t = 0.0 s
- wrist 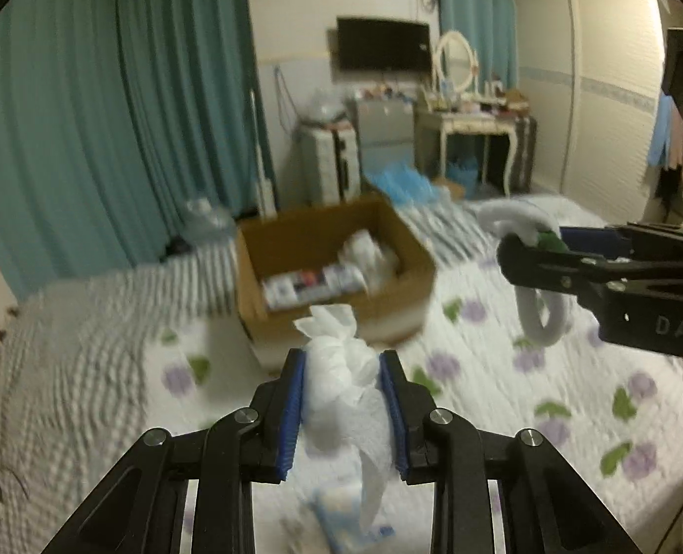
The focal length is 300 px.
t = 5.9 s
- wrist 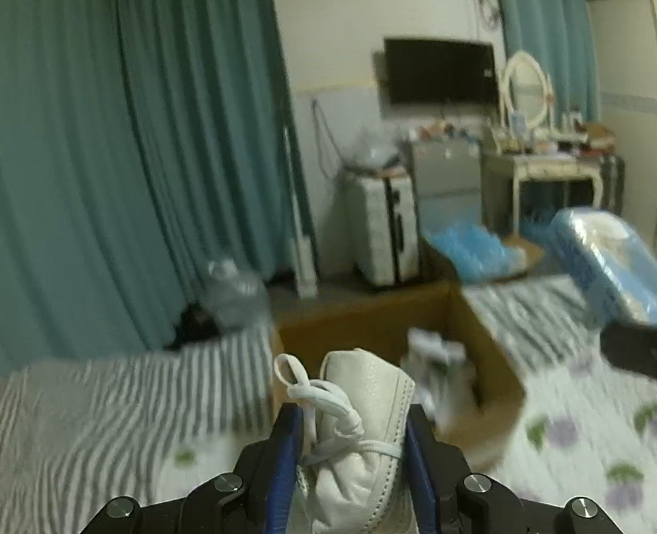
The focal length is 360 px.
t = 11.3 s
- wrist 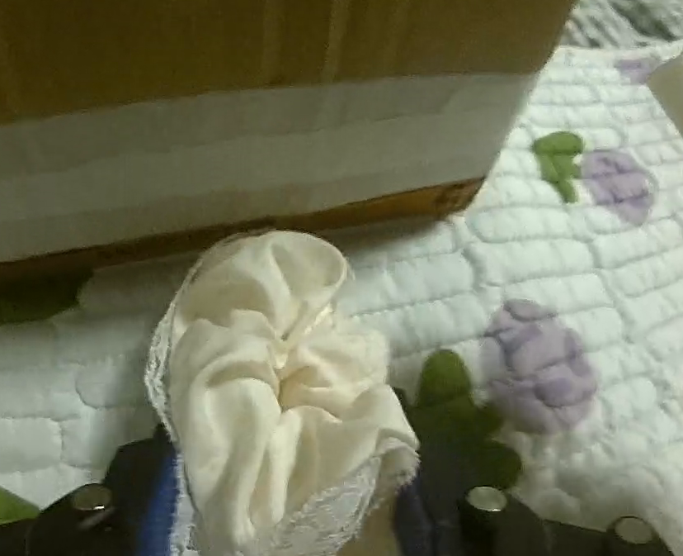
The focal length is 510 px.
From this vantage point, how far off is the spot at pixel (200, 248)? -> 14 cm.
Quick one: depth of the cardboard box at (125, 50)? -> 8 cm.
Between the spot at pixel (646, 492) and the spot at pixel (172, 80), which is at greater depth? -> The spot at pixel (646, 492).
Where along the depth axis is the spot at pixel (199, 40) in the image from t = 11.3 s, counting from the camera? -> 8 cm.
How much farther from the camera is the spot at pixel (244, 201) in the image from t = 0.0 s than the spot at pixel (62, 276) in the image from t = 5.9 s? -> 118 cm.
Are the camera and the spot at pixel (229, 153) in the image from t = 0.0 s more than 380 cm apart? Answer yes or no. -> No.
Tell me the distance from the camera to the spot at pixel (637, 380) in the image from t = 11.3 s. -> 15 cm.
